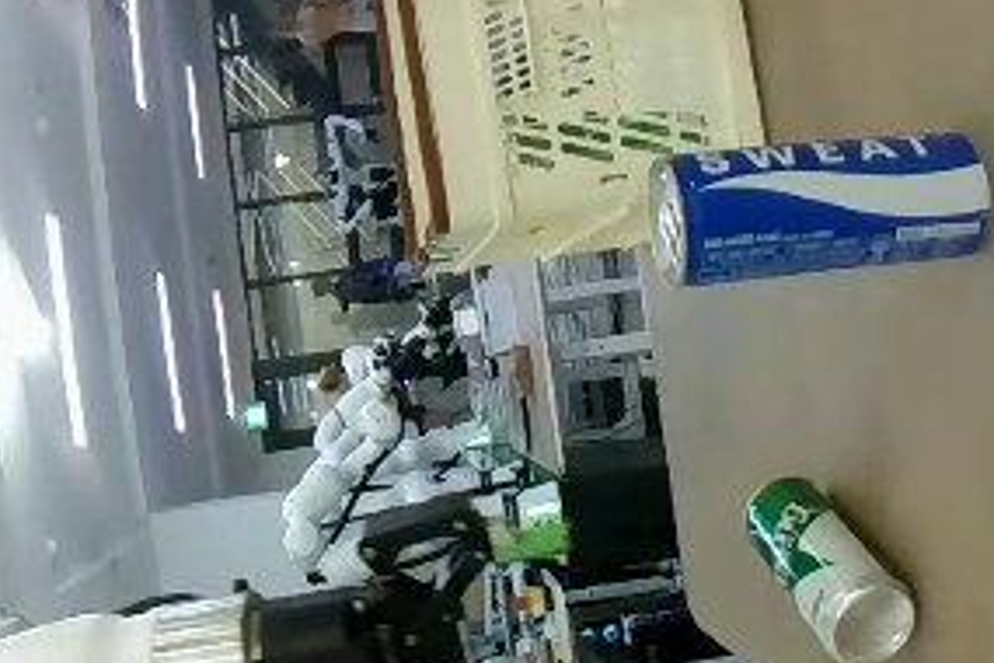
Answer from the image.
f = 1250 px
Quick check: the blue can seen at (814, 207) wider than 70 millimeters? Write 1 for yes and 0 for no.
0
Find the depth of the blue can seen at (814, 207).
Maybe 458 millimeters.
